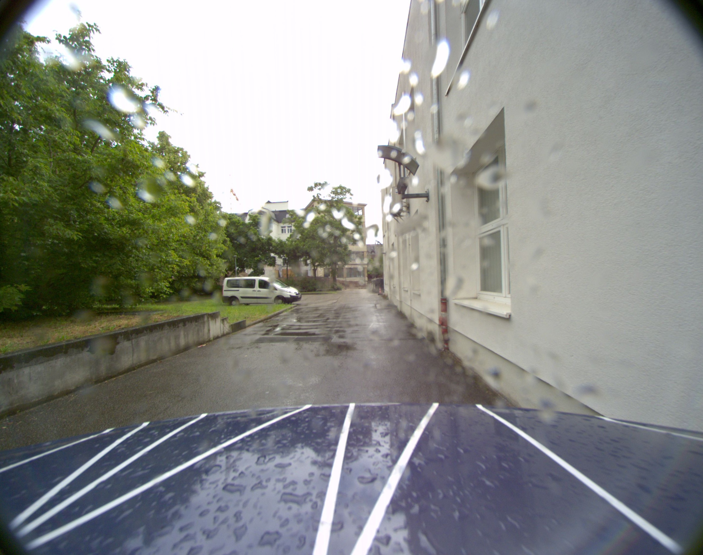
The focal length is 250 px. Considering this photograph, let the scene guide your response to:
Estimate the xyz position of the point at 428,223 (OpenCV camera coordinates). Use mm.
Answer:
(1647, -1236, 5359)

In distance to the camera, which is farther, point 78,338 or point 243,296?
point 243,296

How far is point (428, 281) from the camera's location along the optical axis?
5.58m

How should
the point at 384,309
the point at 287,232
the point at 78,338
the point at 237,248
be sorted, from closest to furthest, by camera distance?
the point at 78,338
the point at 384,309
the point at 237,248
the point at 287,232

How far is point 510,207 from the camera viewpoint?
99.1 inches

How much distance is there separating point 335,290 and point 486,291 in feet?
84.1

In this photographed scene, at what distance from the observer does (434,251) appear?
5020 millimetres

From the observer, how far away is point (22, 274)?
5.66 meters

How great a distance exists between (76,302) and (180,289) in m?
16.6

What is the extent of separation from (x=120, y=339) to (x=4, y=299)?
82.7 inches

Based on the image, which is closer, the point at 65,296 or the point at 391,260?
the point at 65,296

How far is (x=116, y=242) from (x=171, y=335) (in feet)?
9.15

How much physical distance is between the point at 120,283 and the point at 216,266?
50.5 feet

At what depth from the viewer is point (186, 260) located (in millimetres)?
8363

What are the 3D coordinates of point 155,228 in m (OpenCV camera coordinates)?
(-5.02, -1.31, 6.26)

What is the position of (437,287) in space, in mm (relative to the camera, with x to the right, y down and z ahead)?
(1692, 136, 4912)

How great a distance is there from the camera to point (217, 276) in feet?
75.2

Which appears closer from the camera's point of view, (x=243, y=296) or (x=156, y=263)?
(x=156, y=263)

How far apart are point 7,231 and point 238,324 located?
5.56 meters

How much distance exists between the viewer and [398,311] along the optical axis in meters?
10.7

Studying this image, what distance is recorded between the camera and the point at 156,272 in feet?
25.4

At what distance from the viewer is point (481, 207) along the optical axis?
4.30 meters

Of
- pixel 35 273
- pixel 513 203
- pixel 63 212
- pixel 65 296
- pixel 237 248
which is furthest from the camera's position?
pixel 237 248
